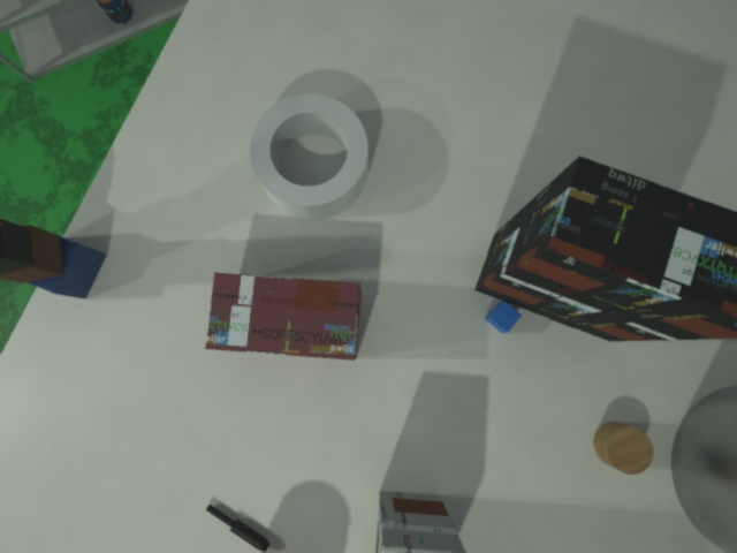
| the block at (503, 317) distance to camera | 459 millimetres |
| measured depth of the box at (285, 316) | 411 millimetres |
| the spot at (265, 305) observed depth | 412 millimetres |
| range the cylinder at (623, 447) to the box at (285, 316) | 333 millimetres |
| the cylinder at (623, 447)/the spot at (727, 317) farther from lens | The cylinder at (623, 447) |
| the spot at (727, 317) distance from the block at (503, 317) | 199 millimetres |
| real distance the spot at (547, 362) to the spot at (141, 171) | 471 millimetres |
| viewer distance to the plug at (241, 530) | 442 millimetres |
